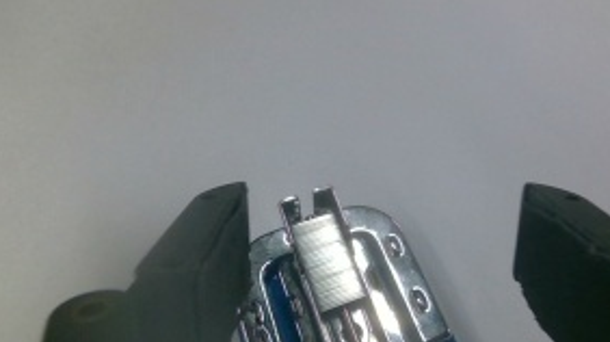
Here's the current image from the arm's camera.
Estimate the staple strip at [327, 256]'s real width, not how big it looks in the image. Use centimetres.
1.2 centimetres.
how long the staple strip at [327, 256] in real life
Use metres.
0.023 metres.
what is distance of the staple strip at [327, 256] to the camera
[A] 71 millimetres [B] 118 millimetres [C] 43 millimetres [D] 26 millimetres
[B]
